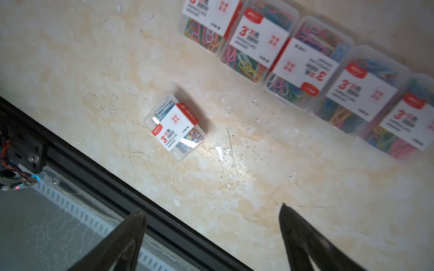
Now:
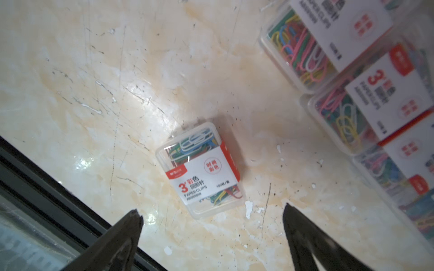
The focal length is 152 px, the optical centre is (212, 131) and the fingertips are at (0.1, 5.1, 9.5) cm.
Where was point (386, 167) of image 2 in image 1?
[289, 86]
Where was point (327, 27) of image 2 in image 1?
[205, 15]
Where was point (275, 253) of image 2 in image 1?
[252, 186]
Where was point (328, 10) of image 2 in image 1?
[201, 7]
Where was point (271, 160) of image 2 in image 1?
[221, 110]
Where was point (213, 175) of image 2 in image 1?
[178, 125]
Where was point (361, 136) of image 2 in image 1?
[257, 70]
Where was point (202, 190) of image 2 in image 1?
[175, 137]
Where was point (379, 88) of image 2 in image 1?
[248, 36]
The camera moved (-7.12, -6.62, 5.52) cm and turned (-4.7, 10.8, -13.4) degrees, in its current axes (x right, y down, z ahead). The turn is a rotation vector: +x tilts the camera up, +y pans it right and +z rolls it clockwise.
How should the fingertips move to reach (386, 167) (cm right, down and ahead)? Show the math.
Match in image 1: (289, 86)
Lens distortion: small
Corrected for the turn = (289, 86) rotated by (4.7, -10.8, 13.4) degrees = (266, 91)
Shift in x = 266 - 386 = -120 px
Pixels from centre = 266 - 212 = 54 px
Depth = (focal length × move right - pixels from centre × move ahead) / shift = (152 × (-7.12) - 54 × 5.52) / (-120) = (-1082.24 - 298.08) / (-120) = -1380.32 / (-120) = 11.5 cm
Right of the camera = (x - centre x) × depth / focal length = (386 - 212) × 11.5 / 152 = 13.2 cm
Down from the camera = (y - centre y) × depth / focal length = (167 - 131) × 11.5 / 152 = 2.7 cm
From the fingertips = (right, down, depth) - fingertips = (13.2, 2.7, 11.5) - (0.1, 5.1, 9.5) = (13.1, -2.4, 2.0) cm
Is that point where the fingertips would close? no
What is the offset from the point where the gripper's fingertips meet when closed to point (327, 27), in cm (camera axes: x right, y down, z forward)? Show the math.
Match in image 1: (205, 15)
Lens distortion: small
Corrected for the turn = (205, 15) rotated by (4.7, -10.8, 13.4) degrees = (206, -9)
Shift in x = 206 - 327 = -121 px
Pixels from centre = 206 - 212 = -6 px
Depth = (focal length × move right - pixels from centre × move ahead) / shift = (152 × (-7.12) - (-6) × 5.52) / (-121) = (-1082.24 - (-33.12)) / (-121) = -1049.12 / (-121) = 8.7 cm
Right of the camera ≈ 6.6 cm
Down from the camera ≈ -5.5 cm
From the fingertips = (right, down, depth) - fingertips = (6.6, -5.5, 8.7) - (0.1, 5.1, 9.5) = (6.5, -10.6, -0.8) cm
Is that point where the fingertips would close? no
